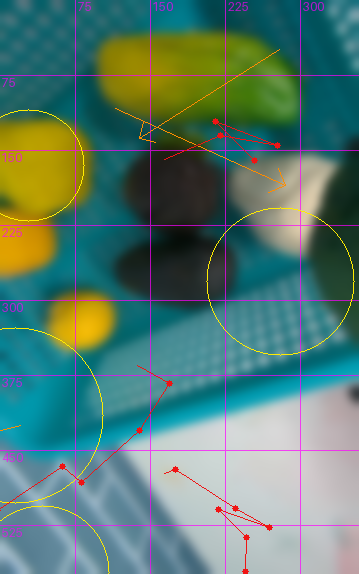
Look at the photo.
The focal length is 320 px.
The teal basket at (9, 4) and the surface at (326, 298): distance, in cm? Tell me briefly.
That's roughly 20.7 cm.
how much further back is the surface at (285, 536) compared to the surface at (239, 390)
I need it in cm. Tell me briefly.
That's about 20.0 cm.
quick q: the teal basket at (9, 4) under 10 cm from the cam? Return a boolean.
False
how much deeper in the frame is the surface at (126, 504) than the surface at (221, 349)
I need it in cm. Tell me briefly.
I'd say 17.9 cm.
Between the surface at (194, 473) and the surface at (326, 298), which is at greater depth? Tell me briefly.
My answer is the surface at (194, 473).
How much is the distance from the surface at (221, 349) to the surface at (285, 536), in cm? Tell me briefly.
Best guess: 31.5 cm.
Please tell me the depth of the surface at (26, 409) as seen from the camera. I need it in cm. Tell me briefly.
It's about 26.3 cm away.
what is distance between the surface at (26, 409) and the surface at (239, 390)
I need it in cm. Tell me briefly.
Somewhere around 17.3 cm.
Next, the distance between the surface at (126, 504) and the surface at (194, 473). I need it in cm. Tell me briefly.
9.8 cm or so.
